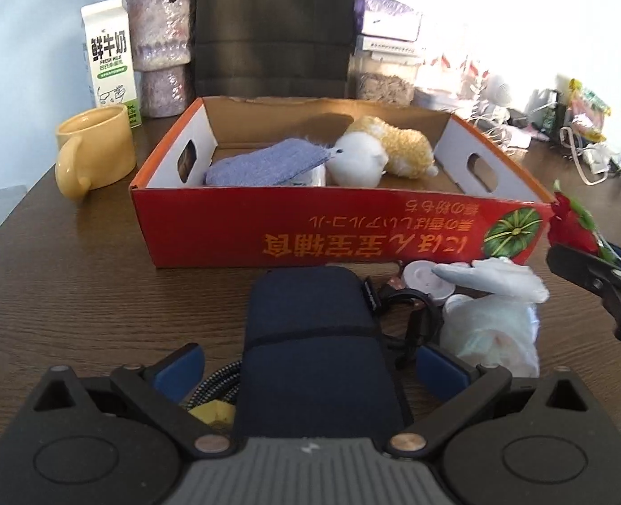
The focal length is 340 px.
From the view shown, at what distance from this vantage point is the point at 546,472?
40 mm

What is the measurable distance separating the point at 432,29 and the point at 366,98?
0.756 feet

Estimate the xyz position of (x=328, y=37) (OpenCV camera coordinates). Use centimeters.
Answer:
(2.9, -34.8, 46.0)

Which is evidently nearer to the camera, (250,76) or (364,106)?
(364,106)

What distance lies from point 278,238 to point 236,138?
0.762 ft

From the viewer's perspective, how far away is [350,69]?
0.53 m

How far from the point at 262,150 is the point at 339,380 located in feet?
0.74

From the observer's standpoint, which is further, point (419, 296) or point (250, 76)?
point (250, 76)

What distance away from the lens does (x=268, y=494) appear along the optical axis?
0.04 meters

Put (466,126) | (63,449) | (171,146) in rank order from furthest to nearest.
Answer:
(466,126), (171,146), (63,449)

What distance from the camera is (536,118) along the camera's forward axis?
658 millimetres

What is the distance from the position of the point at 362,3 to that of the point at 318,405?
1.777 ft

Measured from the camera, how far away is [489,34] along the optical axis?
54.6 cm

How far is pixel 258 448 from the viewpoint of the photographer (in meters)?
0.06

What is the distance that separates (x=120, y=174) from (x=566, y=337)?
19.06 inches

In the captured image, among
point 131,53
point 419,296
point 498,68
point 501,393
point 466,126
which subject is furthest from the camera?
point 498,68

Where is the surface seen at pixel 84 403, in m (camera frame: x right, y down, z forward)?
(-0.057, 0.038, 0.064)

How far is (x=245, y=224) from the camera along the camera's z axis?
21.6 centimetres

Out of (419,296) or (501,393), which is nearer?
(501,393)

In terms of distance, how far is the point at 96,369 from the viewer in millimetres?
170

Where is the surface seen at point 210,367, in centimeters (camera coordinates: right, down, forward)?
(-5.9, 6.7, 18.2)

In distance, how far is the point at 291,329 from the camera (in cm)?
15.8

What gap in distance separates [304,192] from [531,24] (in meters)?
0.78
